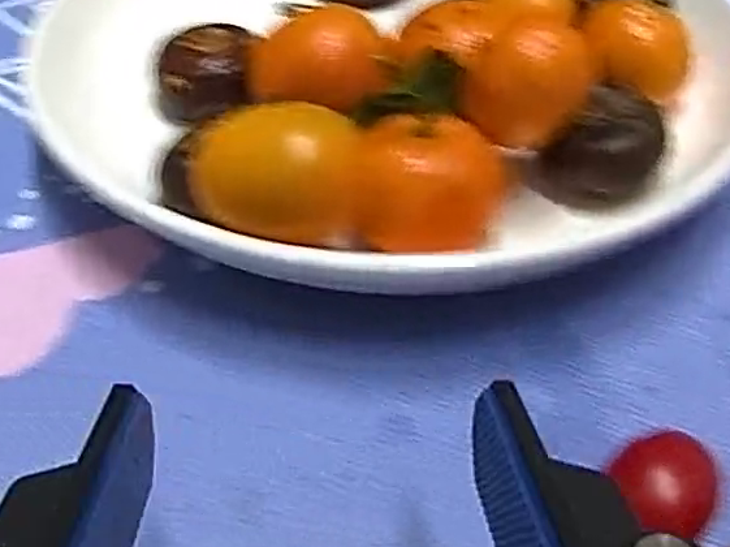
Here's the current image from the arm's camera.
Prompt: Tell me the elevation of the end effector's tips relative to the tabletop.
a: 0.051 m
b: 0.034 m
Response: a

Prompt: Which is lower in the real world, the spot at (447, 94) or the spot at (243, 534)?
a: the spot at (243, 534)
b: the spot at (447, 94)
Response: a

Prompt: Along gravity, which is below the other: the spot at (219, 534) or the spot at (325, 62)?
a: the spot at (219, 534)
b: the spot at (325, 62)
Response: a

